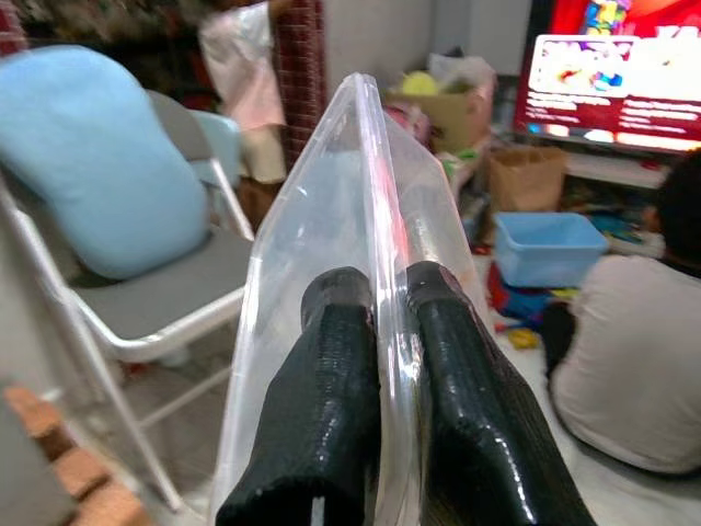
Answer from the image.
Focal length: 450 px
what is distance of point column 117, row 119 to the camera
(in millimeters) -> 876mm.
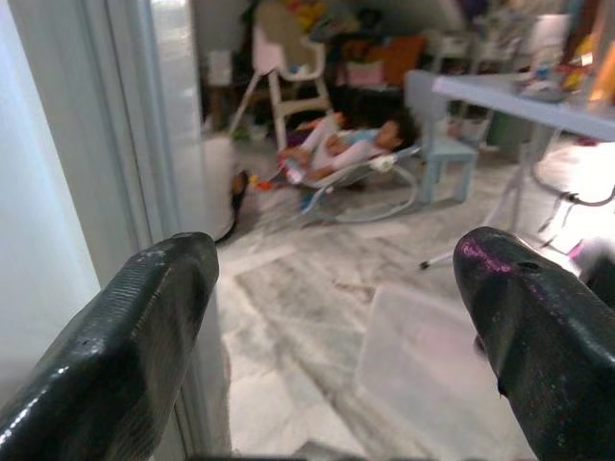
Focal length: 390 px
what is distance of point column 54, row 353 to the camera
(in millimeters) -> 58mm.
